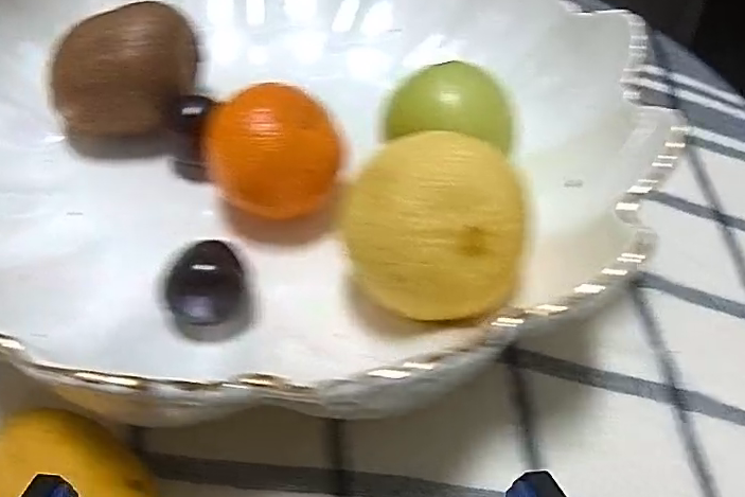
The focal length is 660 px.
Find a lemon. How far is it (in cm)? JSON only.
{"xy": [437, 213], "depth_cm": 15.9}
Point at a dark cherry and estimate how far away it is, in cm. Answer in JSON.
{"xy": [207, 299], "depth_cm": 18.7}
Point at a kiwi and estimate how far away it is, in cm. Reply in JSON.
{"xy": [124, 65], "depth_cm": 22.2}
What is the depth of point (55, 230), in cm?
22.8
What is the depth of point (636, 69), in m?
0.197
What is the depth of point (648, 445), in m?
0.183
